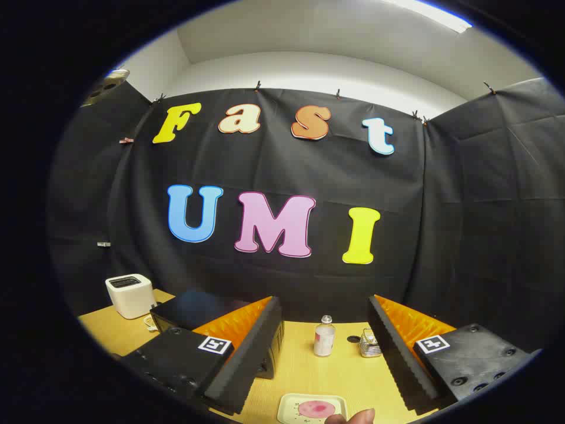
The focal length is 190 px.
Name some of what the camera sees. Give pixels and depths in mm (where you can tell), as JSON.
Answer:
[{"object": "pale square plate", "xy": [289, 406]}, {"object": "white toaster", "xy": [130, 295]}, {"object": "wooden table", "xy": [328, 377]}, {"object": "small metal holder", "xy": [370, 345], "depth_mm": 392}, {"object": "small clear bottle", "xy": [324, 337]}, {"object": "black toaster oven", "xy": [193, 308]}]

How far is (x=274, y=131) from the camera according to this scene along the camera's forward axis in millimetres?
881

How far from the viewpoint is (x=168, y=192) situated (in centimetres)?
88.8

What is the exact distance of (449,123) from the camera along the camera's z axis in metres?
0.647

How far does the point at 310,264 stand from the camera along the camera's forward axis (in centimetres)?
82.9

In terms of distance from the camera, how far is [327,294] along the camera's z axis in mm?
812

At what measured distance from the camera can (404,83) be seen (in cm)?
90.4

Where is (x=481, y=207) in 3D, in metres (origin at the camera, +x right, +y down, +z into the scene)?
(0.819, -0.036, 0.484)

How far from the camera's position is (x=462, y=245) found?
558 millimetres

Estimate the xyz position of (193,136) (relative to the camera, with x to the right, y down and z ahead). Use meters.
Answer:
(-0.511, -0.466, 0.911)

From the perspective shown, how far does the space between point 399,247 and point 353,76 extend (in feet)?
4.240

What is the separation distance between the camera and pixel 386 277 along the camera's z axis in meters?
0.806

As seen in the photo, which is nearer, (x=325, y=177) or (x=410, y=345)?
(x=410, y=345)

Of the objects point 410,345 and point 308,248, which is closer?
point 410,345

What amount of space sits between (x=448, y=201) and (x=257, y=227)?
0.930 m

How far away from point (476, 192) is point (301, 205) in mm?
819

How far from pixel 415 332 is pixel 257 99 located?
3.917 feet
